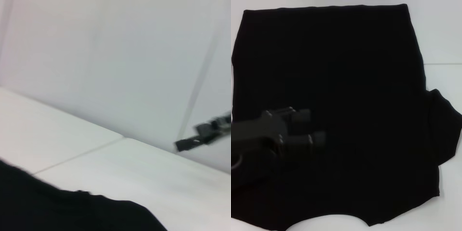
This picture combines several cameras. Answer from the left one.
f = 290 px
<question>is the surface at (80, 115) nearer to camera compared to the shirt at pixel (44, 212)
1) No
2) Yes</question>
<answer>1</answer>
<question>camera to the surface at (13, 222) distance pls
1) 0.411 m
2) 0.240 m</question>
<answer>1</answer>
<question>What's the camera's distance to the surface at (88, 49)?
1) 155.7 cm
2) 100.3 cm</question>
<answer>2</answer>
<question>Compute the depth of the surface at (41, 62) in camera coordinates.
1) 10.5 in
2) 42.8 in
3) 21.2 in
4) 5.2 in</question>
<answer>2</answer>
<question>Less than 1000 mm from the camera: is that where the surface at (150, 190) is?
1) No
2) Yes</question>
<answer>2</answer>
